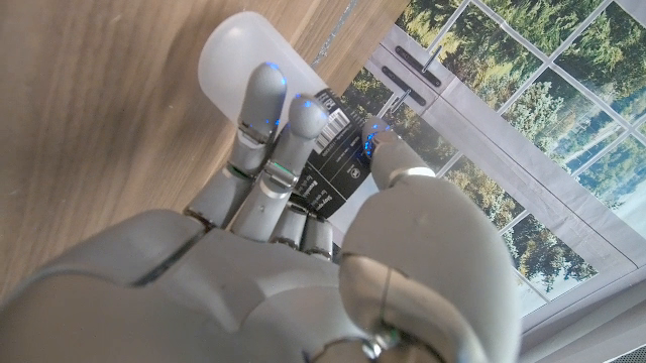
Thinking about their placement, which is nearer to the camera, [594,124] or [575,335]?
[594,124]

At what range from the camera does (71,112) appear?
11.3 cm

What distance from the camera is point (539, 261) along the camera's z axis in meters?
0.541

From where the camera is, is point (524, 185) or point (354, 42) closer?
point (354, 42)

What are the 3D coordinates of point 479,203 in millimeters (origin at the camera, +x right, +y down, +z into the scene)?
(369, 30, 545)

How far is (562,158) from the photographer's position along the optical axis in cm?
47.9

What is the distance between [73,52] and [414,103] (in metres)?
0.547

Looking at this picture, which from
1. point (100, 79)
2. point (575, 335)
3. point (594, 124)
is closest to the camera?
point (100, 79)

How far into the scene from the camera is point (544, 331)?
1.885 feet

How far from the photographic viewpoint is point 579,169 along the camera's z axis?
475 mm

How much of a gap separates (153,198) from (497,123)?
62.3 centimetres

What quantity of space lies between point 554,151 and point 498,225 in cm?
18.2

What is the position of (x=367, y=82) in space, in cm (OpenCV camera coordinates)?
(9.8, -23.8, 54.1)

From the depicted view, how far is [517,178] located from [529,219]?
0.096 meters

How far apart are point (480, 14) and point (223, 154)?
0.557m

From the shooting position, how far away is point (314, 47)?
0.280 metres

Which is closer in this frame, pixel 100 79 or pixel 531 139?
pixel 100 79

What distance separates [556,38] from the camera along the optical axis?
0.437 meters

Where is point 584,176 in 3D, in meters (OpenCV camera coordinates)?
(0.544, -0.025, 0.476)

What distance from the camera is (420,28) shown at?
0.490 meters

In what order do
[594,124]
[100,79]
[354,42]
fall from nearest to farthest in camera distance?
1. [100,79]
2. [354,42]
3. [594,124]

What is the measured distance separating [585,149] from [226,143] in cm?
68.0

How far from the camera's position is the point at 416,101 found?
0.523 m
